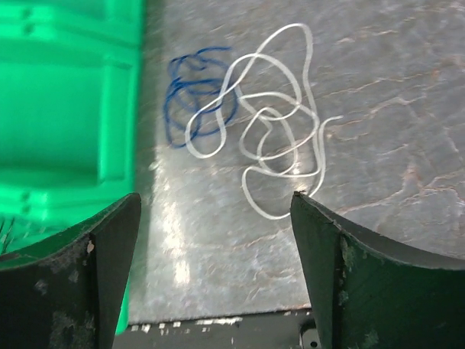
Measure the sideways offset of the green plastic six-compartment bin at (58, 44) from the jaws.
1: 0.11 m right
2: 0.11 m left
2: 0.11 m left

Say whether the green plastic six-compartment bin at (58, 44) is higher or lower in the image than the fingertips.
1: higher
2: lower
1: higher

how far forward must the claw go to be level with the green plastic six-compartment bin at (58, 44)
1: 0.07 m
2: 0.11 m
2: 0.11 m

